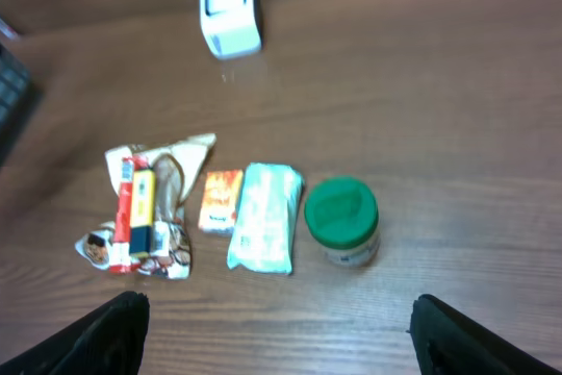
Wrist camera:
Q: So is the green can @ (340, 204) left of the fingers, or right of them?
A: Looks like right.
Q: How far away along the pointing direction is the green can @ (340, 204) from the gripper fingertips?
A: About 20 cm along the axis.
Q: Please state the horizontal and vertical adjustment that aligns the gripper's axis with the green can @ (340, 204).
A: Move 5 cm right and 7 cm down.
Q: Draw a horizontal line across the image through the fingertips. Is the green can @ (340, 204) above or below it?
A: The green can @ (340, 204) appears above the fingertips in the image.
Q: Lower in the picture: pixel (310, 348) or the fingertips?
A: In the picture, pixel (310, 348) appears lower than the fingertips.
